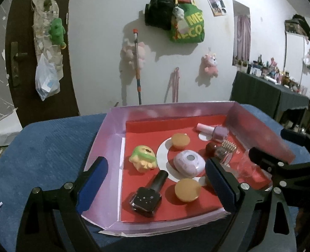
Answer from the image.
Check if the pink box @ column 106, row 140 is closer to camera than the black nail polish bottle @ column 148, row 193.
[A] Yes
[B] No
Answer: B
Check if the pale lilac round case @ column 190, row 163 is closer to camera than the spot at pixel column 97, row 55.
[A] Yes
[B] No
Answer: A
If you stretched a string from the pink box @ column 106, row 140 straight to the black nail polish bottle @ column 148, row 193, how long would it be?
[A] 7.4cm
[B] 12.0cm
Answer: B
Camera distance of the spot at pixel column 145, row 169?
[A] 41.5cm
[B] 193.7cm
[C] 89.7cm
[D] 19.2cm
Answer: D
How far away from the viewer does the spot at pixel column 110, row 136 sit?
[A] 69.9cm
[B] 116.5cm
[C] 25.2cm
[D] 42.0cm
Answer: C
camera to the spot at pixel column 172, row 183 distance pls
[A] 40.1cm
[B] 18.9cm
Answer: B
